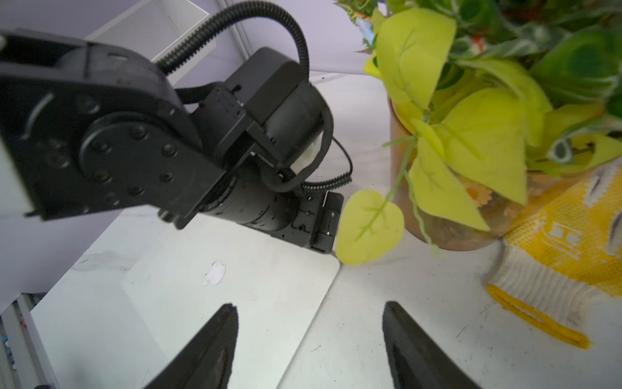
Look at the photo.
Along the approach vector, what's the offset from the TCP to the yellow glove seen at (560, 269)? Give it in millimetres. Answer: About 107 millimetres
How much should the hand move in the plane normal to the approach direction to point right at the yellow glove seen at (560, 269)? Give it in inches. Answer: Right 10.3 inches, then down 3.2 inches
